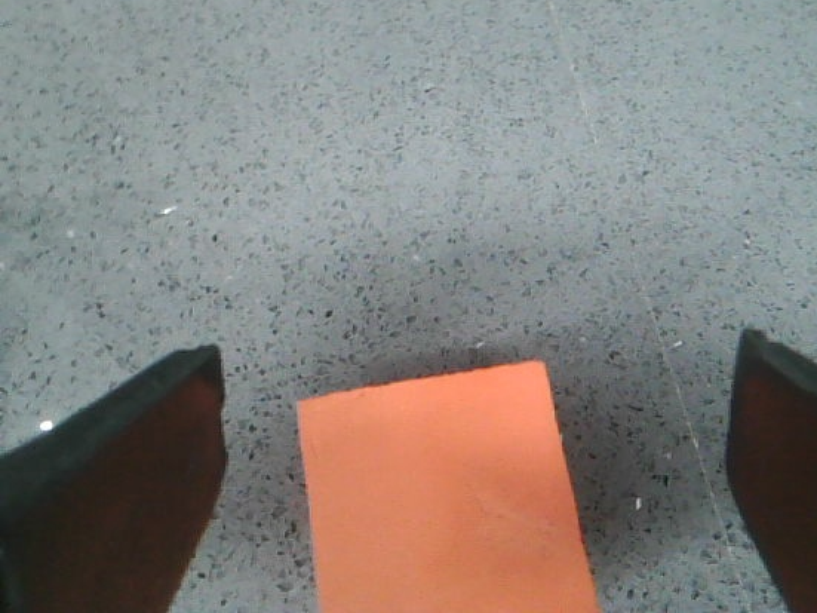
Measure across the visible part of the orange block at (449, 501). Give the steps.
Actual span: about 5.7 cm
Edges: (312, 520), (570, 486)
Span in pixels = sqrt((570 - 312)^2 + (520 - 486)^2) = 260 px
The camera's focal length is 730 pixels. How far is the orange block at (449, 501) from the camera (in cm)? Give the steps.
Distance from the camera = focal length * actual span / span in pixels = 730 * 5.7 / 260 = 16.0 cm
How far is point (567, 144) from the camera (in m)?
0.277
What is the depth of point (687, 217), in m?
0.270
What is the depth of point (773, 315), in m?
0.257
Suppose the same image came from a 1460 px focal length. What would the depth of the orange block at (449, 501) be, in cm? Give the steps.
Distance from the camera = focal length * actual span / span in pixels = 1460 * 5.7 / 260 = 32.0 cm
